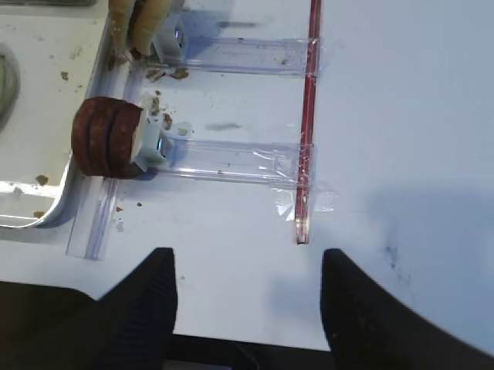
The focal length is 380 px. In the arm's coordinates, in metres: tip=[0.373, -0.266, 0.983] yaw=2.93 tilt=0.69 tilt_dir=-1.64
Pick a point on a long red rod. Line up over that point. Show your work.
Long red rod: at (307, 116)
Going straight down, the gripper lands at: (271, 274)
Offset right in the image ≈ 0.034 m
Offset up in the image ≈ 0.138 m
Image right, in the arm's axes = (cos(yaw), sin(yaw)) = (cos(2.93), sin(2.93)) = (-0.978, 0.210)
Image up, in the arm's axes = (-sin(yaw), cos(yaw)) = (-0.210, -0.978)
Move = offset right · image right + offset up · image up = 0.034 · (-0.978, 0.210) + 0.138 · (-0.210, -0.978) = (-0.062, -0.128) m
Target = tip + move = (0.373, -0.266) + (-0.062, -0.128) = (0.311, -0.394) m
Distance to move = √((-0.062)² + (-0.128)²) = 0.142 m
Lined up already (within 0.02 m)? 0.142 ≥ 0.02, so no
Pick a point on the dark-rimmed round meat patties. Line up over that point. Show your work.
Dark-rimmed round meat patties: at (106, 147)
Going straight down, the gripper lands at: (271, 274)
Offset right in the image ≈ -0.118 m
Offset up in the image ≈ 0.087 m
Image right, in the arm's axes = (cos(yaw), sin(yaw)) = (cos(2.93), sin(2.93)) = (-0.978, 0.210)
Image up, in the arm's axes = (-sin(yaw), cos(yaw)) = (-0.210, -0.978)
Move = offset right · image right + offset up · image up = -0.118 · (-0.978, 0.210) + 0.087 · (-0.210, -0.978) = (0.097, -0.110) m
Target = tip + move = (0.373, -0.266) + (0.097, -0.110) = (0.470, -0.376) m
Distance to move = √(0.097² + (-0.110)²) = 0.147 m
Lined up already (within 0.02 m)? 0.147 ≥ 0.02, so no
